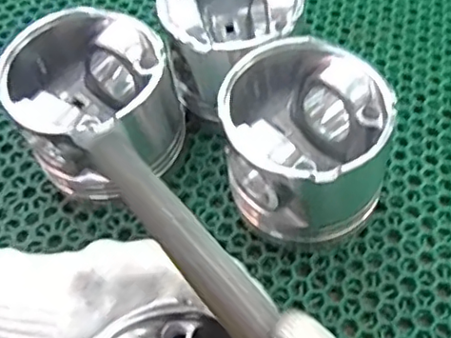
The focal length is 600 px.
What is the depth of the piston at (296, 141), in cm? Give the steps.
Edge pixels: (306, 35), (306, 247)
Real size: about 12.7 cm
Size in pixels = 247 - 35 = 212 px
Distance from the camera = focal length * real size / size in pixels = 600 * 12.7 / 212 = 35.9 cm
